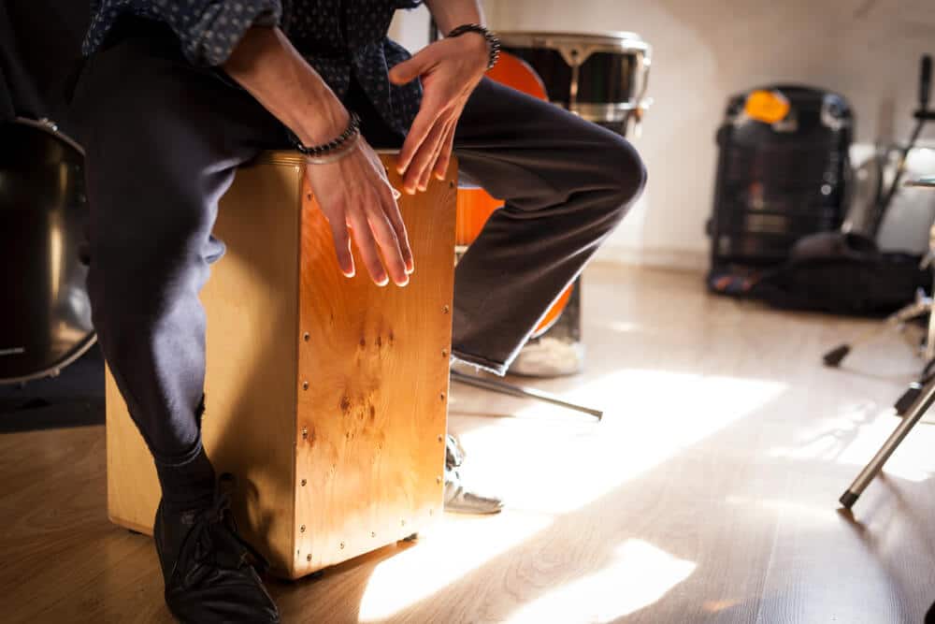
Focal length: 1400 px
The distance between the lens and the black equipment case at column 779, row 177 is 4.8 m.
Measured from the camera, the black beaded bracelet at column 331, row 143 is 1.7 m away.
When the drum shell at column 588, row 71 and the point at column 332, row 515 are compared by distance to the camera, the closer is the point at column 332, row 515.
